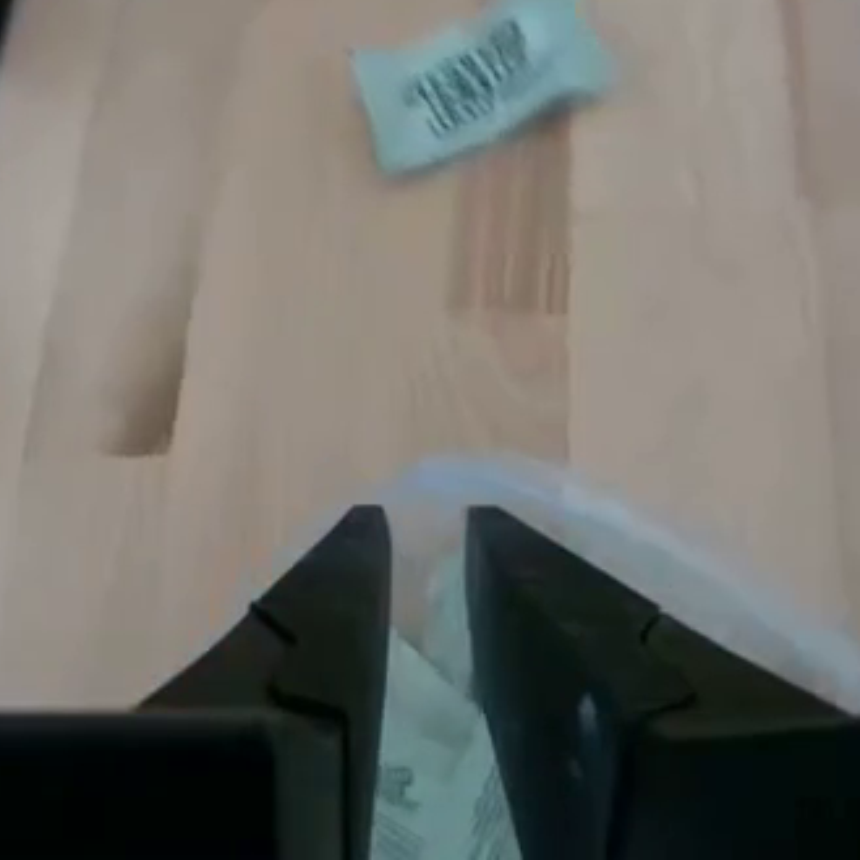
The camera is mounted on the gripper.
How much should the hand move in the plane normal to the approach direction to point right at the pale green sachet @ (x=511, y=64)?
Right: 3.1 centimetres; up: 5.9 centimetres.
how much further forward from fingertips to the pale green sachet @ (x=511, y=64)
12.2 centimetres.
